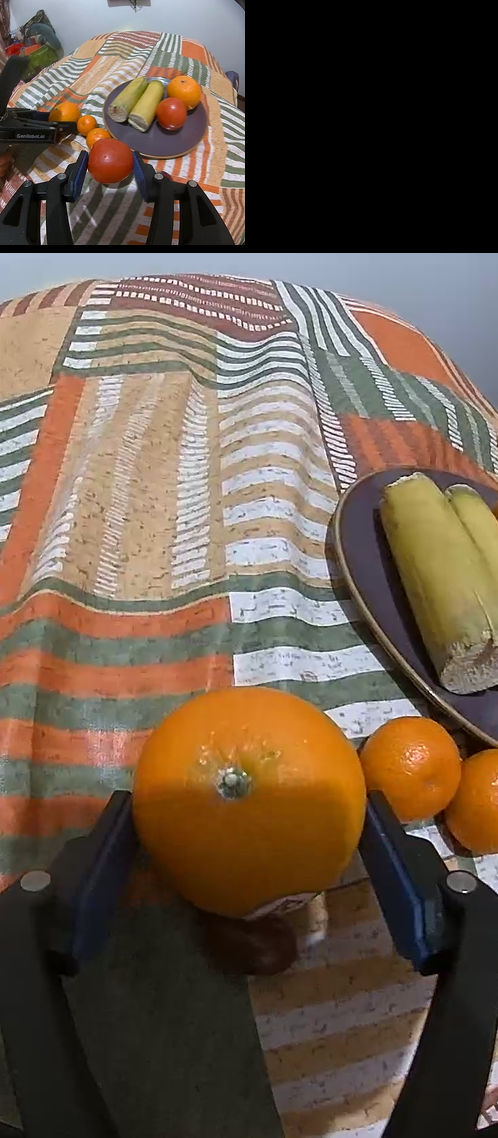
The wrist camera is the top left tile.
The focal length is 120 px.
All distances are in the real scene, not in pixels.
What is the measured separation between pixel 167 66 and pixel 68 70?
0.33 meters

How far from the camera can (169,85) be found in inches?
7.75

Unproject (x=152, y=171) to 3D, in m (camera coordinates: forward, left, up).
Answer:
(0.085, -0.024, -0.038)

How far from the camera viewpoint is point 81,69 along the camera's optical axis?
0.35 m

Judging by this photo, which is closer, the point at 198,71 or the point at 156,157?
the point at 156,157

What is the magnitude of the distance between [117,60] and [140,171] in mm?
349

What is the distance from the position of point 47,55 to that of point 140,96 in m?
1.52

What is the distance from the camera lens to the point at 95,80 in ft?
0.99

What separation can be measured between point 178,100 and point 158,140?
68mm

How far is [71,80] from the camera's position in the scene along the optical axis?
0.33 m

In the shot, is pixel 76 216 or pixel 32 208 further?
pixel 76 216

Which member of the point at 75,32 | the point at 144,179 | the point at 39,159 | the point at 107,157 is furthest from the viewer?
the point at 75,32

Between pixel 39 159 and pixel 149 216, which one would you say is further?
pixel 39 159

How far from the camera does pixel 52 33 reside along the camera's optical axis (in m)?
0.95

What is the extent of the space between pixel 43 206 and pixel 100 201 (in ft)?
0.25

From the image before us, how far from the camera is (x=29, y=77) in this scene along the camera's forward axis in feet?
3.52

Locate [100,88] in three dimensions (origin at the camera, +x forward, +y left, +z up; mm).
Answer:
(252, 49, 76)

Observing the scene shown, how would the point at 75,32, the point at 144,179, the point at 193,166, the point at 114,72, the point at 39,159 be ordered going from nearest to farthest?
the point at 144,179 < the point at 193,166 < the point at 39,159 < the point at 114,72 < the point at 75,32

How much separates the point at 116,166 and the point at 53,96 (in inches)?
10.59

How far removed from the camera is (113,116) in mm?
196

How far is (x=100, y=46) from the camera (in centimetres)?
38.9

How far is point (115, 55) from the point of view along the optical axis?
0.35m

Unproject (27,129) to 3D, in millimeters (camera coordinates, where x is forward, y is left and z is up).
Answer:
(95, 99, -7)
